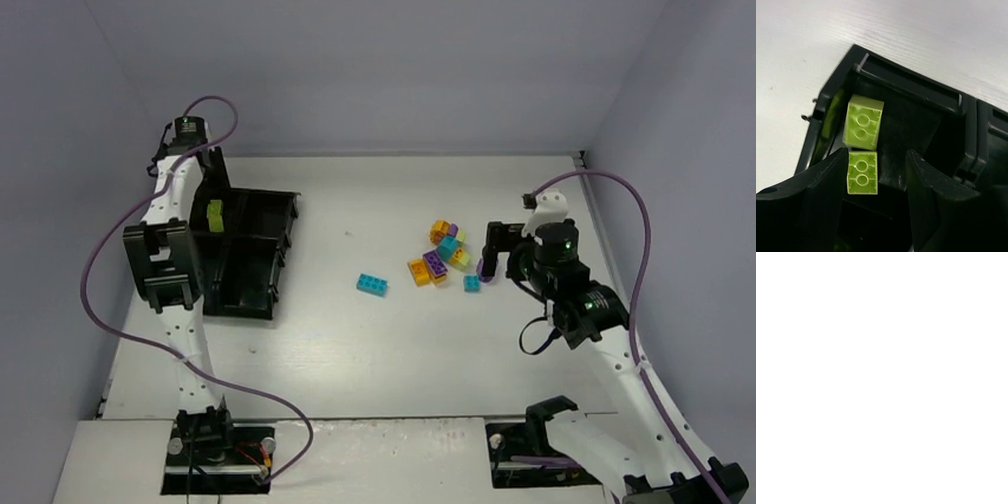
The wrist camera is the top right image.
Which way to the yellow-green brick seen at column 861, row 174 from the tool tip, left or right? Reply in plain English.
Relative to the end effector, the yellow-green brick seen at column 861, row 174 falls on the left.

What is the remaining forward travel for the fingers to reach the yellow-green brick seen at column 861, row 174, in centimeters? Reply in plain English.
Along where the gripper points, the separation between its tips and the yellow-green brick seen at column 861, row 174 is 1.8 centimeters.

